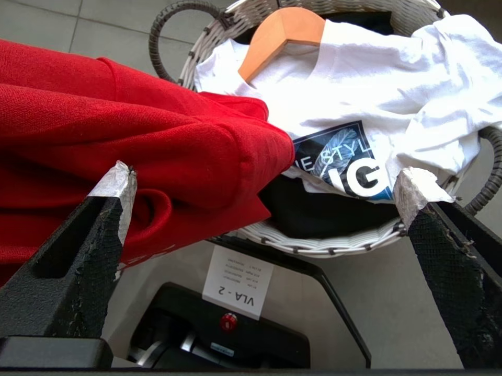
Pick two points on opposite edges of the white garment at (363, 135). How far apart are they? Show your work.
True size ≈ 20.6 cm
Endpoints: (359, 26), (366, 197)
Apparent size = √((366 − 359)² + (197 − 26)²) = 171 px
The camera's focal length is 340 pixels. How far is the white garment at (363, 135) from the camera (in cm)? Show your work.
Depth = focal length × true size ÷ apparent size = 340 × 20.6 ÷ 171 = 41.0 cm
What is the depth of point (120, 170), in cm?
11.0
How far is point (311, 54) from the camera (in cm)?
43.9
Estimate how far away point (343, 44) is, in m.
0.409
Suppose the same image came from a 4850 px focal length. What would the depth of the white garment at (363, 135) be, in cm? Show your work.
Depth = focal length × true size ÷ apparent size = 4850 × 20.6 ÷ 171 = 584.3 cm
